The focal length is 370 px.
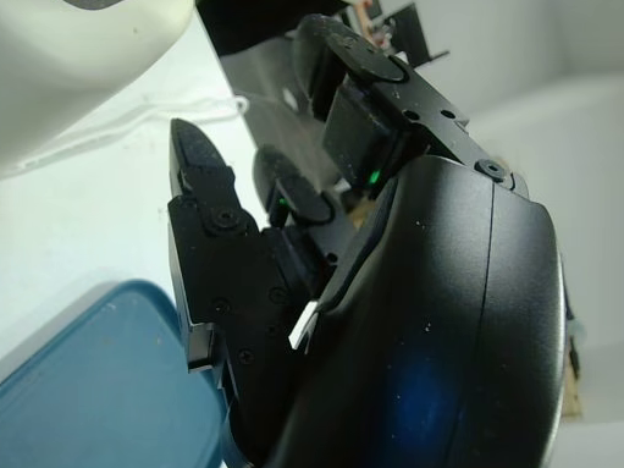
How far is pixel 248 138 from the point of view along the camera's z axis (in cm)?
52.2

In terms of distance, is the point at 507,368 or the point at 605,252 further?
the point at 605,252

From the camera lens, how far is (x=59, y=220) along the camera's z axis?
0.24 metres

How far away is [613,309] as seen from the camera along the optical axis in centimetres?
292.7

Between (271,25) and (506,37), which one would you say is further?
(506,37)

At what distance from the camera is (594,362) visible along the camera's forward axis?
3.02 m

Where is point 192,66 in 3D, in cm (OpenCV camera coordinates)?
(-14.4, -20.1, 44.0)

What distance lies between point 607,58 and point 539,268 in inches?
141.59

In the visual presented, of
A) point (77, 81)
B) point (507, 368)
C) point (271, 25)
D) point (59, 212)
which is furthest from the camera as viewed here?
point (271, 25)

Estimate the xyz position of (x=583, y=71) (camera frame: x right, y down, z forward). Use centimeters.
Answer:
(199.9, -119.8, 275.8)

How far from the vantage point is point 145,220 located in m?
0.31

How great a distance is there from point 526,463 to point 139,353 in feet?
0.87

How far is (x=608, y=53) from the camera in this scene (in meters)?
2.69

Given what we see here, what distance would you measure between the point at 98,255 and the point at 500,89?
3315 millimetres

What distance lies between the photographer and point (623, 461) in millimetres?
2720

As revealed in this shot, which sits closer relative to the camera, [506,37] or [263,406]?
[263,406]

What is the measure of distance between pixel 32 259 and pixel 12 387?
0.07m

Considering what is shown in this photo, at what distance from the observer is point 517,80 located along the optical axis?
288.2 centimetres

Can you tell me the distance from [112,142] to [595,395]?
12.431 ft

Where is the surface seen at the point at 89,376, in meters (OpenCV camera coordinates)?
(-0.139, 0.090, 0.223)

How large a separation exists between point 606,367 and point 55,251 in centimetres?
388.1

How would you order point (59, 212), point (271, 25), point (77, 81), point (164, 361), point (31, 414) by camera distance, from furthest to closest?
point (271, 25)
point (164, 361)
point (59, 212)
point (31, 414)
point (77, 81)

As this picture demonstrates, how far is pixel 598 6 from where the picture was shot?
2.64 m
